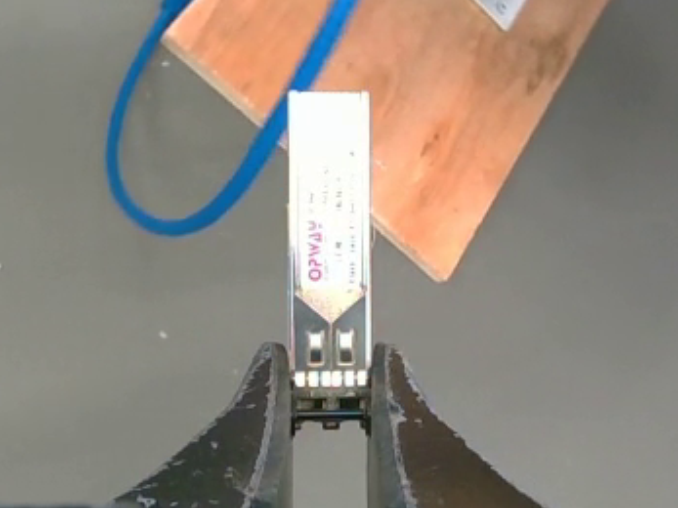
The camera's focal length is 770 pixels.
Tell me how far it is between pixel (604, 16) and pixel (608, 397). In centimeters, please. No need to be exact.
They're about 29 cm apart.
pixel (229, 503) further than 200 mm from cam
No.
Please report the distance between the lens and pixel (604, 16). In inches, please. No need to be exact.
I'd say 23 in.
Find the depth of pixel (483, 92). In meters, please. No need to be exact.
It's about 0.51 m away.
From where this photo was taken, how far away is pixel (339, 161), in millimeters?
I'd say 132 mm.
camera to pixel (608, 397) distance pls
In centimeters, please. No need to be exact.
Roughly 54 cm from the viewpoint.
